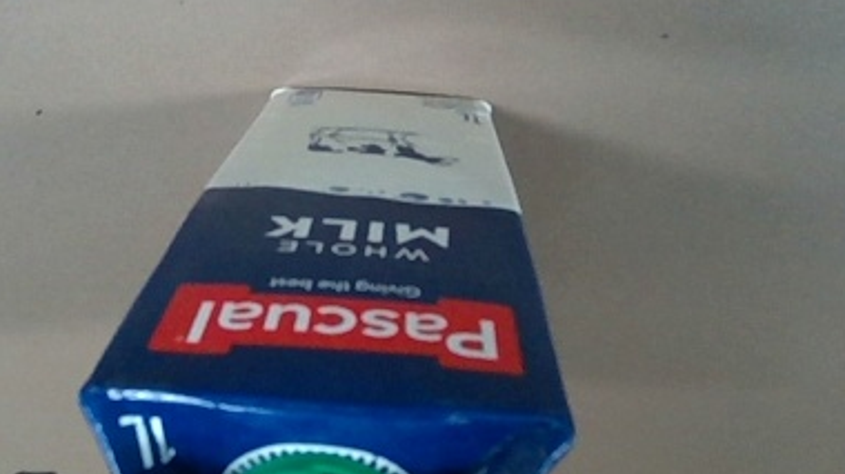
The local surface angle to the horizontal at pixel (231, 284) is 90°.
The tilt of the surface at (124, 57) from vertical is 90°.
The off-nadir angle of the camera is 23°.
